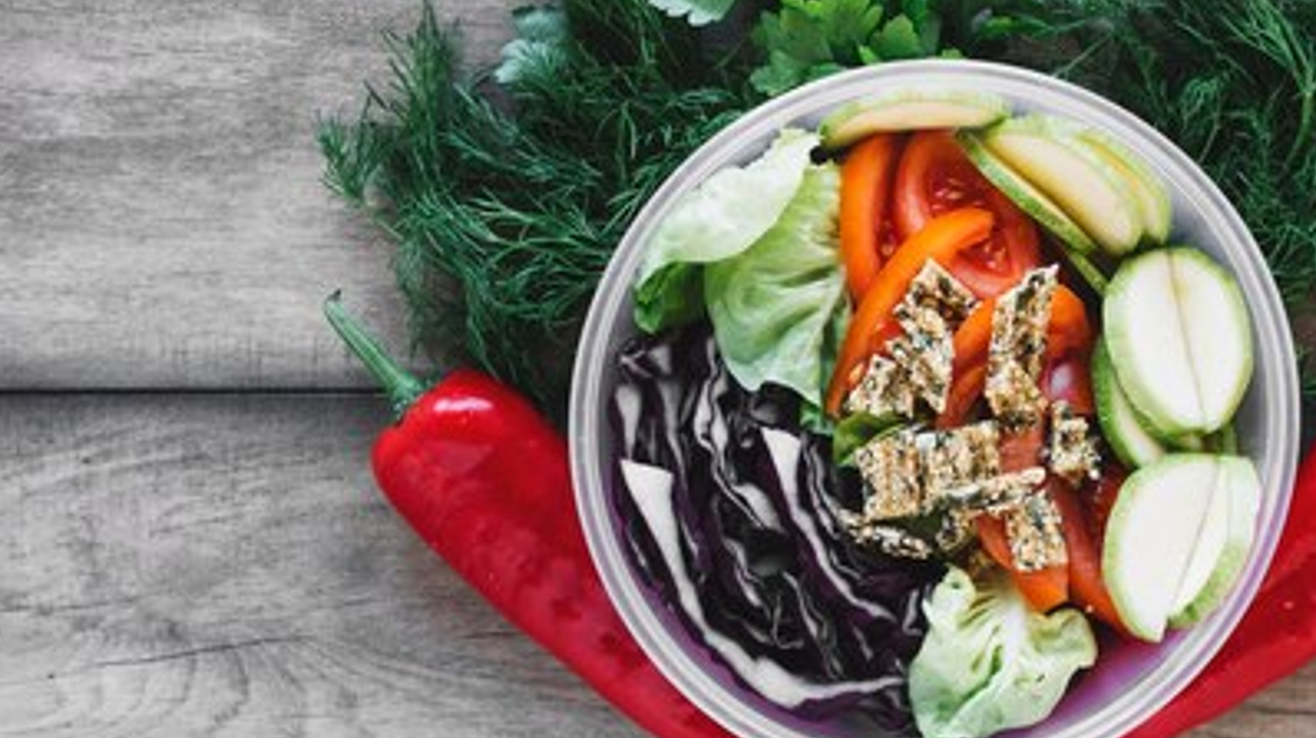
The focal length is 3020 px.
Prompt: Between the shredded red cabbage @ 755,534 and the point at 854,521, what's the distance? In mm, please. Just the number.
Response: 25

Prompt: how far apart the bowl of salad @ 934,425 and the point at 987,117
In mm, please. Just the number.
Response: 67

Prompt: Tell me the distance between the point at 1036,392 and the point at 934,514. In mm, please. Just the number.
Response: 34

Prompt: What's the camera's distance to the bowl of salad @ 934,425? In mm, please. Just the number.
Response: 647

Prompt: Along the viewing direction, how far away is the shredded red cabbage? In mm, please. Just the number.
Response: 657

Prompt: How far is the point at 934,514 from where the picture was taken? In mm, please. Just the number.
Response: 639

